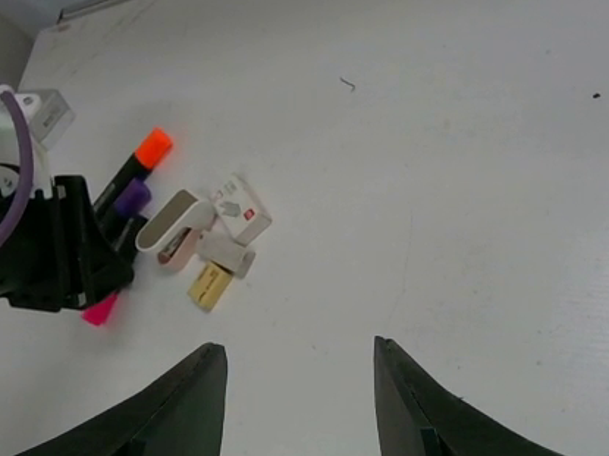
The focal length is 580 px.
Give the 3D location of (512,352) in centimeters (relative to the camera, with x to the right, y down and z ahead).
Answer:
(11.9, 7.1, 32.1)

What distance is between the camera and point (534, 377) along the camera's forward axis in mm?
310

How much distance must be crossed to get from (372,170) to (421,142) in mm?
40

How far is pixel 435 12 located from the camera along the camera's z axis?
1.462ft

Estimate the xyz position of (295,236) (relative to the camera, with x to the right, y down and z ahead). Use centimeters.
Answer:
(-0.6, 0.7, 43.6)

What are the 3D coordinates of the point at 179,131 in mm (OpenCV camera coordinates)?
(-116, -90, 555)

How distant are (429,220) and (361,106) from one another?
0.117m

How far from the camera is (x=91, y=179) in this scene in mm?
604

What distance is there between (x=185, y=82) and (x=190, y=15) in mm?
87

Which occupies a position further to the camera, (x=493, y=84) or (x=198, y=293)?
(x=198, y=293)

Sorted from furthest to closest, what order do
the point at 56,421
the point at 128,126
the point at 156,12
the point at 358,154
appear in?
1. the point at 156,12
2. the point at 128,126
3. the point at 56,421
4. the point at 358,154

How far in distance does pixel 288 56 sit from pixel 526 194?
0.830ft

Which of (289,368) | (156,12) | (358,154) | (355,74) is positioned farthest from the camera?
(156,12)

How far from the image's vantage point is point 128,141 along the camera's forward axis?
59.3cm

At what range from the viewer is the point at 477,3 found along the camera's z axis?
428 mm

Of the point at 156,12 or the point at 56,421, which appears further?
the point at 156,12

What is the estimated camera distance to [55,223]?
40.5cm

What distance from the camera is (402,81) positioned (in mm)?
437

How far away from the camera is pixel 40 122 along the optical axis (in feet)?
1.295

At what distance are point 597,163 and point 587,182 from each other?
13 millimetres

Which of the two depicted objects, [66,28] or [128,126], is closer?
[128,126]

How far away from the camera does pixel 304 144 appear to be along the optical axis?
465mm

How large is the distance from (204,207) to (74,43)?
15.30 inches
